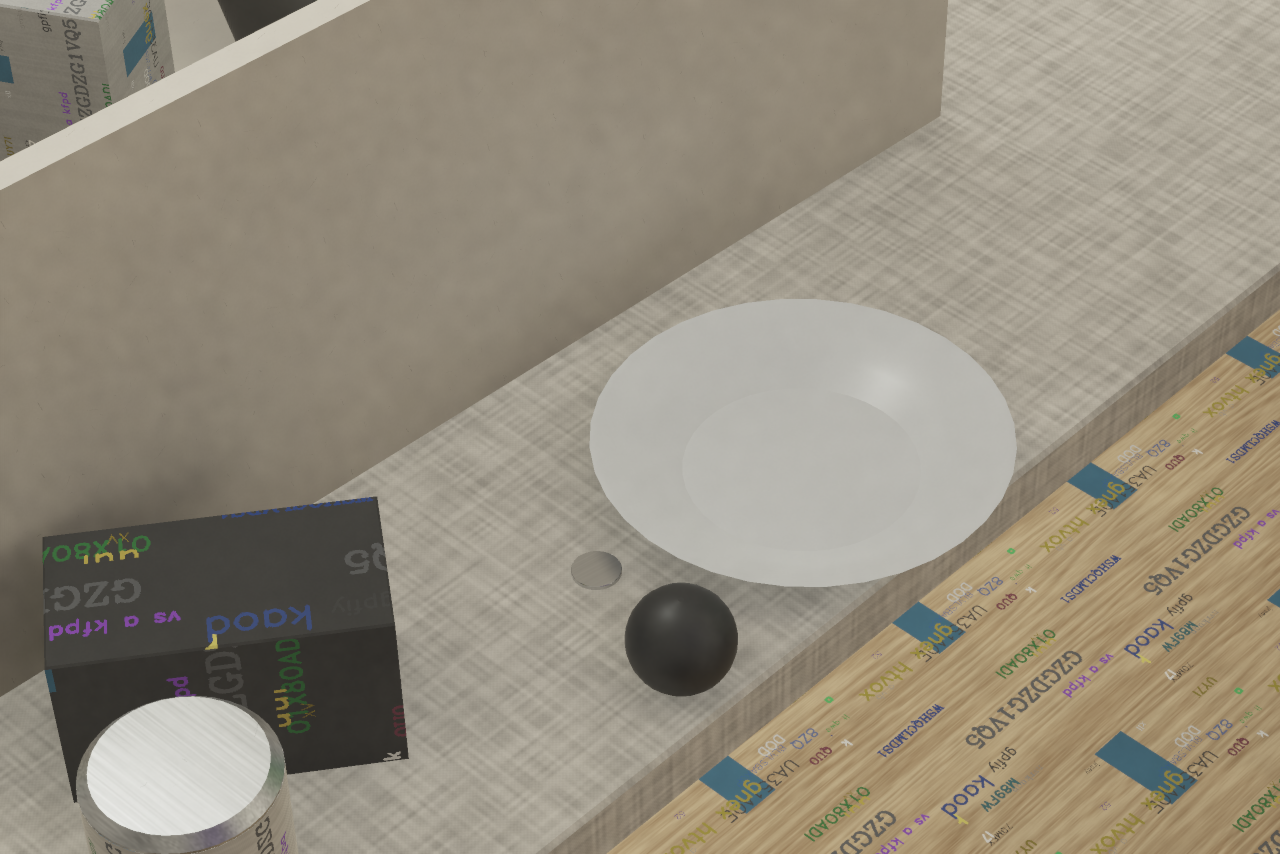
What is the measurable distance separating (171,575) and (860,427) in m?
0.309

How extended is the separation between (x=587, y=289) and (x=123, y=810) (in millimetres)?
407

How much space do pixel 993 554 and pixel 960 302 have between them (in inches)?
42.41

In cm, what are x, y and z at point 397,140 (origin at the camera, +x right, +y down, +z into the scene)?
(-9.3, -10.9, 111.4)

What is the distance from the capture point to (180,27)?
1436 mm

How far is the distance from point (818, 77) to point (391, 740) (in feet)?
1.265

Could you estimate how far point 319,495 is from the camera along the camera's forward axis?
1.188 m

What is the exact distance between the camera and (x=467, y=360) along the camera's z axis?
3.980 feet

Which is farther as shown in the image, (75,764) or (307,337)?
(307,337)

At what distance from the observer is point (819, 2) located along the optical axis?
49.76 inches

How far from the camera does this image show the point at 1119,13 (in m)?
1.438

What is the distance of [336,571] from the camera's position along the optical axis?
1056mm

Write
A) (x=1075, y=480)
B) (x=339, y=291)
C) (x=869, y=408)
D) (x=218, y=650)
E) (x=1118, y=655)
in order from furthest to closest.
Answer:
(x=1075, y=480) → (x=1118, y=655) → (x=869, y=408) → (x=339, y=291) → (x=218, y=650)

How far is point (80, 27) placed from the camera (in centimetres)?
110.1

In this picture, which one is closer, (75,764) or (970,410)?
(75,764)

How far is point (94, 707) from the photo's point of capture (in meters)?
1.039

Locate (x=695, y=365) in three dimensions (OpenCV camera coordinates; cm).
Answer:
(2.3, -2.6, 122.7)
